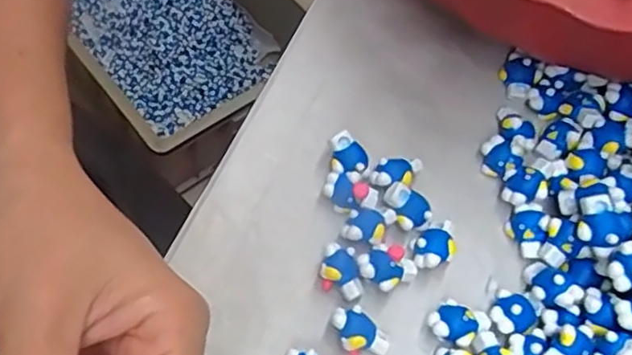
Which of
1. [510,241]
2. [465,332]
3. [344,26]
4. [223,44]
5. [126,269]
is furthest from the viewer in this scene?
[223,44]

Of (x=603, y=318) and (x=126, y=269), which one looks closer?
(x=126, y=269)

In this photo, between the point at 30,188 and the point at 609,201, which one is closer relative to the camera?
the point at 30,188

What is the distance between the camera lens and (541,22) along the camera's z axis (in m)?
0.237

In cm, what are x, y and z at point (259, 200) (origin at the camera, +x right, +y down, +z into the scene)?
(-2.4, 0.9, 25.8)

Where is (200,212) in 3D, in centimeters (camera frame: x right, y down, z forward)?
(-4.6, 1.4, 24.7)

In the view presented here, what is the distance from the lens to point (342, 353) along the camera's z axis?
0.231 m

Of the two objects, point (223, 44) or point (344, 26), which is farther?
point (223, 44)

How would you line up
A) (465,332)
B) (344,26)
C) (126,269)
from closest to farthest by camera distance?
(126,269) → (465,332) → (344,26)

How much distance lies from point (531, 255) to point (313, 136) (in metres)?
0.099

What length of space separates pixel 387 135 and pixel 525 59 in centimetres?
7.3

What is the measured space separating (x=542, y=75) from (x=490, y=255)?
0.089 metres

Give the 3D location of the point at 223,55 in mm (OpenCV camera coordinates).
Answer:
(-175, -228, 1148)

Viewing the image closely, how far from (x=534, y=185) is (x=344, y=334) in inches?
3.86

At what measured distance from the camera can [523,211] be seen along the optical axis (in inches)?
10.25

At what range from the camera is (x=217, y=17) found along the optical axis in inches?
46.05

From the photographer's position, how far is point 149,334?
16.5cm

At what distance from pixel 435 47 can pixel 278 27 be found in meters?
0.857

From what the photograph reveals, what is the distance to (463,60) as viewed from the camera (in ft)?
1.001

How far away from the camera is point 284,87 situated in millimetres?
282

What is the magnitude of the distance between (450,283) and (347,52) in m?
0.116

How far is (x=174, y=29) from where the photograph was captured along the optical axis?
3.691 ft

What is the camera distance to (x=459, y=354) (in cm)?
22.6
